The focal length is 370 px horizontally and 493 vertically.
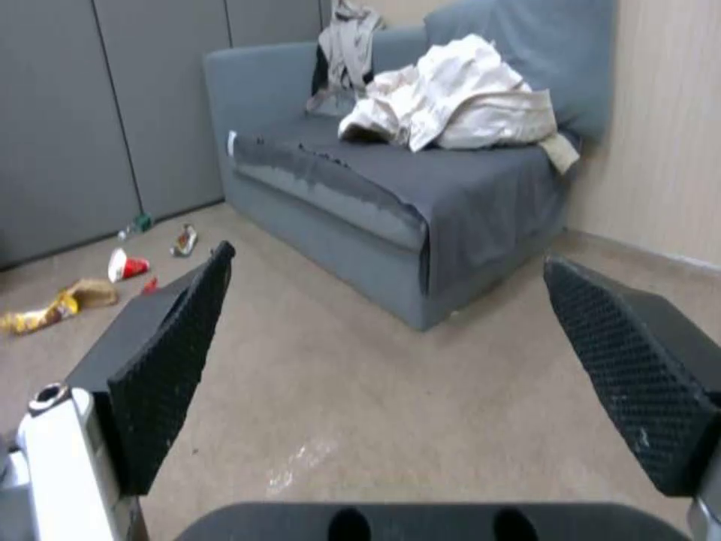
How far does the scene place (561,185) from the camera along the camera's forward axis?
3.555ft

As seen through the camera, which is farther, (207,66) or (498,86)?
(207,66)

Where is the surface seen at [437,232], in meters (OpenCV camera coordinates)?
(0.153, -0.060, 0.772)

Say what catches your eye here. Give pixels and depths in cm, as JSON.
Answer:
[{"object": "sofa", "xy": [421, 194], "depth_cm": 79.2}]

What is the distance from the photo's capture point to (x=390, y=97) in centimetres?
117.3

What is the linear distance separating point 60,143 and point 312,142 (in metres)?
1.078

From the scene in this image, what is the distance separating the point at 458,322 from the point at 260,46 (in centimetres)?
132.8

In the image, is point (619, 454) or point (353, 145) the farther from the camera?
point (353, 145)

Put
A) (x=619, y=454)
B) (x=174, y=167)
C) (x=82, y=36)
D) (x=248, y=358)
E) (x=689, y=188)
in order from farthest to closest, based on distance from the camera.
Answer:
(x=174, y=167), (x=82, y=36), (x=689, y=188), (x=248, y=358), (x=619, y=454)

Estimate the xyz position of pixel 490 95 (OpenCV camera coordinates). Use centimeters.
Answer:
(33.1, -34.5, 96.3)

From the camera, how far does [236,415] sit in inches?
29.51

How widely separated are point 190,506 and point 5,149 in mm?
1450

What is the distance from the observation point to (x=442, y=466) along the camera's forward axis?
0.617 metres

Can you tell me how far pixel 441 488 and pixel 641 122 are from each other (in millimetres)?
1036

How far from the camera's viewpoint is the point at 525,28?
1.102 metres

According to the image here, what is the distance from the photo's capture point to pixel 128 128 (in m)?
1.566

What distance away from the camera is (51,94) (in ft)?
4.584

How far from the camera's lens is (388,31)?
152.9 cm
